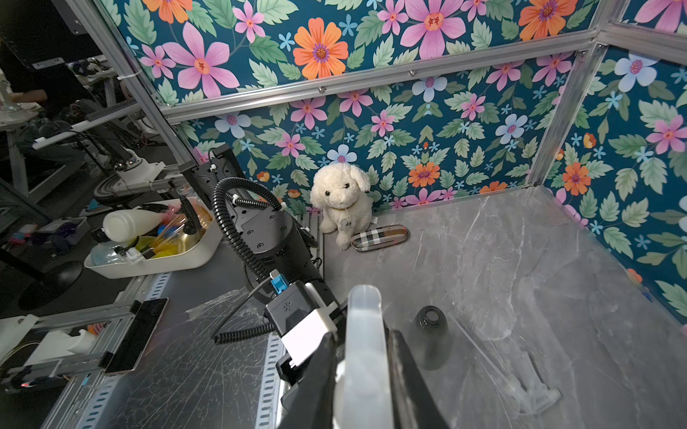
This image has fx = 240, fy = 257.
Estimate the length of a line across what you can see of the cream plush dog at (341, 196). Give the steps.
True size ≈ 20.5 cm
Opposite edges: (330, 164), (355, 233)
Apparent size = √((355 - 330)² + (233 - 164)²) = 73 px
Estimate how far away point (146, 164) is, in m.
1.04
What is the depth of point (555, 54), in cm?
57.1
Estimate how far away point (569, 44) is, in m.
0.54
